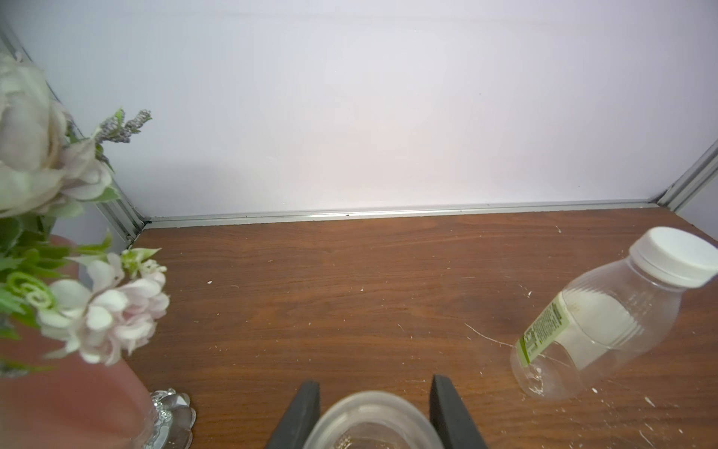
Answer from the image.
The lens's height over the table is 0.310 m.
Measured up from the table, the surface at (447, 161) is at 0.097 m.
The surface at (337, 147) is 0.122 m above the table.
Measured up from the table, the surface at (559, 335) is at 0.099 m.
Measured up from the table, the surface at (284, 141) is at 0.132 m.
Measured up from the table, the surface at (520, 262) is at 0.000 m.
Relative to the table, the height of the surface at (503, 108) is 0.186 m.
